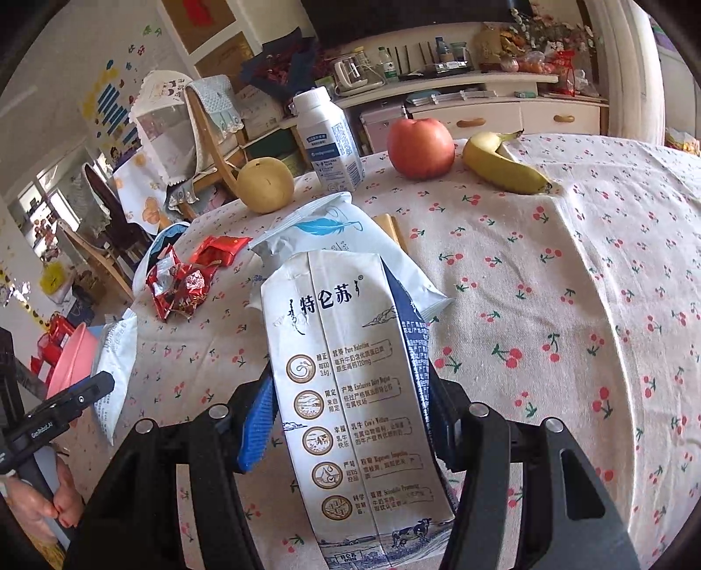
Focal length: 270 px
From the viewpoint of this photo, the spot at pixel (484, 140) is 25.3 cm away.
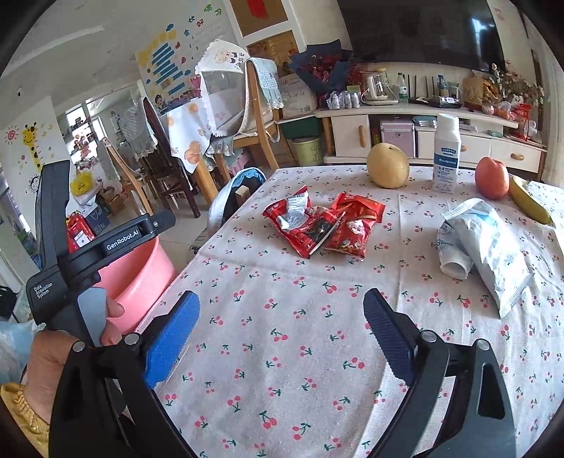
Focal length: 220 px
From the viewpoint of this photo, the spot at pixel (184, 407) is 14.8 cm away.
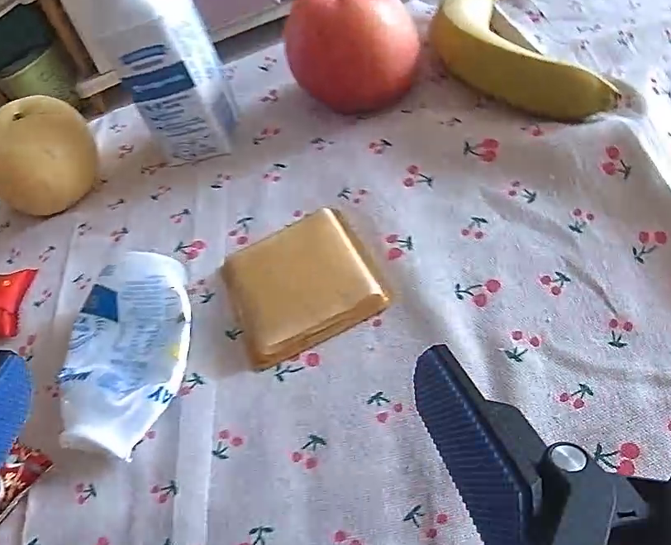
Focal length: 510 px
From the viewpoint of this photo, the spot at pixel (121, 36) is 22.5 cm away.
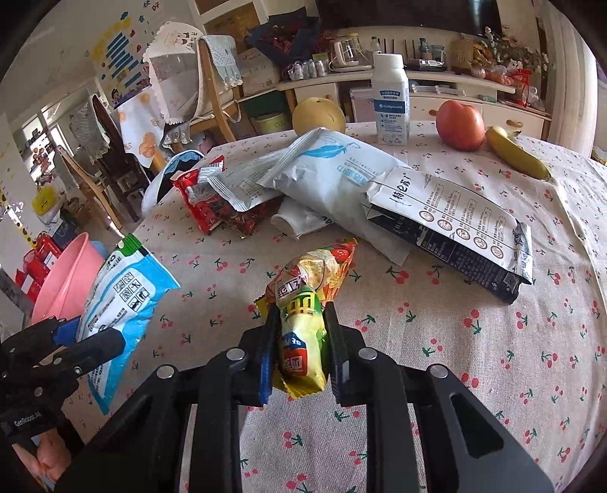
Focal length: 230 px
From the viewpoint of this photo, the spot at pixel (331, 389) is 12.0 cm away.
